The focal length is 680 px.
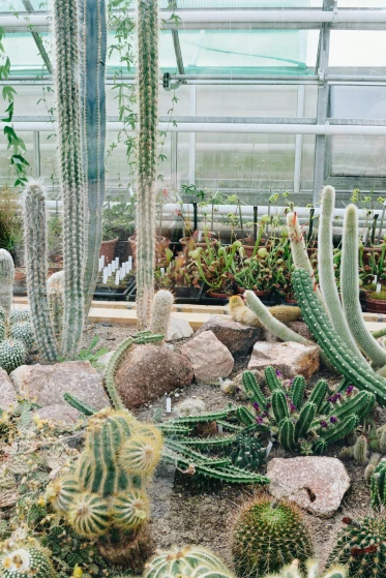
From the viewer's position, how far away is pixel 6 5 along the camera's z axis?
3.62 meters

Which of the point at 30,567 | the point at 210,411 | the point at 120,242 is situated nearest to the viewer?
the point at 30,567

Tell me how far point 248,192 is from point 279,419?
200 cm

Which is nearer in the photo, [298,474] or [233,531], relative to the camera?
[233,531]

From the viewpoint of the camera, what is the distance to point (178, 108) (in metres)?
4.11

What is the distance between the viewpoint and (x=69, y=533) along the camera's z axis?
193 centimetres

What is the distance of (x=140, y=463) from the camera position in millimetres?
1808

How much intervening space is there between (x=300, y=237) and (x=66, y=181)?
1042mm

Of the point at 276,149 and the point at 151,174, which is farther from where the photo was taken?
the point at 276,149

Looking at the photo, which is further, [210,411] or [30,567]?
[210,411]

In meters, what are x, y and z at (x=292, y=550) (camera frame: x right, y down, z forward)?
(0.26, 0.68, 1.80)

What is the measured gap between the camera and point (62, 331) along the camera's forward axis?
308 centimetres

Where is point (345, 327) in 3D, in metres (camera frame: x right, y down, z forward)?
(0.65, 0.16, 2.95)

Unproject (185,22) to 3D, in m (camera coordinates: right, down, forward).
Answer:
(-0.04, -1.57, 3.98)

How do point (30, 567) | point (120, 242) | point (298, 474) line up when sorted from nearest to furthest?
point (30, 567) < point (298, 474) < point (120, 242)

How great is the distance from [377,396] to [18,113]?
260 centimetres

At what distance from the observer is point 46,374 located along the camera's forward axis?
2.72 meters

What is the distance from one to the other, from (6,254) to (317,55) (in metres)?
2.31

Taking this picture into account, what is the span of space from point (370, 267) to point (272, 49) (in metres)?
1.50

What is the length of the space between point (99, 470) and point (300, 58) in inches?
127

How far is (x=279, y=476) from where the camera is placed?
2.25 metres

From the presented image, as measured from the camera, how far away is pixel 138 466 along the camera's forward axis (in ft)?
5.94

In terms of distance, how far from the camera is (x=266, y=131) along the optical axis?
4.04 meters
